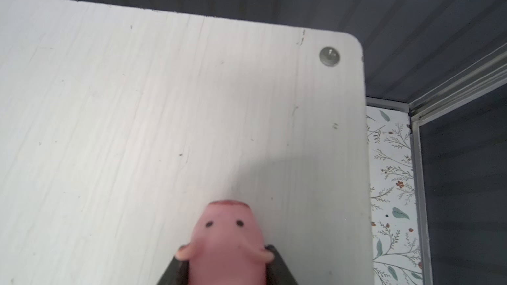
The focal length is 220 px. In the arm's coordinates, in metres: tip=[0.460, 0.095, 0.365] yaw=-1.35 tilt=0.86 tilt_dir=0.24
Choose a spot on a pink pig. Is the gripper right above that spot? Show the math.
Pink pig: at (227, 255)
Going straight down, the gripper lands at: (225, 257)
Offset right in the image ~ 0.000 m
Offset up in the image ~ 0.002 m
Image right, in the arm's axes = (cos(yaw), sin(yaw)) = (cos(-1.35), sin(-1.35)) = (0.219, -0.976)
Image up, in the arm's axes = (-sin(yaw), cos(yaw)) = (0.976, 0.219)
Move = offset right * image right + offset up * image up = 0.000 * (0.219, -0.976) + 0.002 * (0.976, 0.219) = (0.002, 0.000) m
Goal = tip + move = (0.460, 0.095) + (0.002, 0.000) = (0.462, 0.095) m
Length of the move = sqrt(0.002**2 + 0.000**2) = 0.002 m
Lined up (within 0.02 m)? 0.002 < 0.02, so yes
